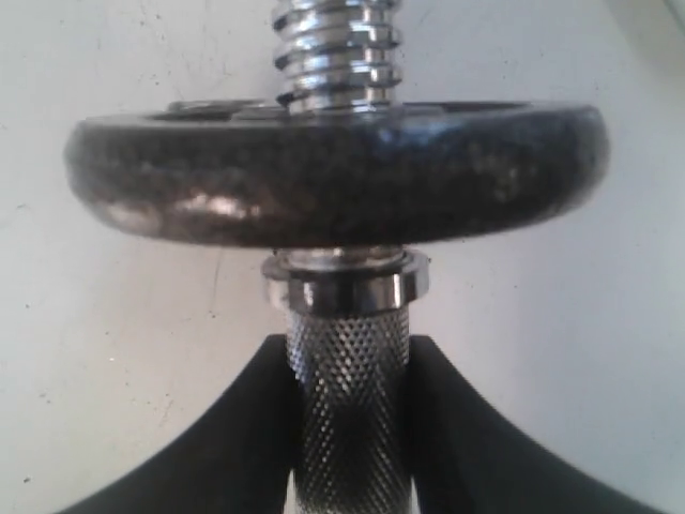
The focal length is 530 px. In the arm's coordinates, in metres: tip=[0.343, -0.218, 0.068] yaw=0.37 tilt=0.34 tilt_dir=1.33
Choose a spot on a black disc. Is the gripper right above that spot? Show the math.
Black disc: at (231, 174)
Going straight down, the gripper lands at: (347, 373)
Offset right in the image: about -0.025 m
Offset up in the image: about 0.043 m
Image right, in the arm's axes = (cos(yaw), sin(yaw)) = (cos(0.37), sin(0.37)) = (0.932, 0.362)
Image up, in the arm's axes = (-sin(yaw), cos(yaw)) = (-0.362, 0.932)
Move = offset right * image right + offset up * image up = -0.025 * (0.932, 0.362) + 0.043 * (-0.362, 0.932) = (-0.039, 0.031) m
New position = tip + move = (0.343, -0.218) + (-0.039, 0.031) = (0.304, -0.187) m
Length of the move = sqrt((-0.039)^2 + 0.031^2) = 0.050 m
Lined up (within 0.02 m)? 0.050 >= 0.02, so no
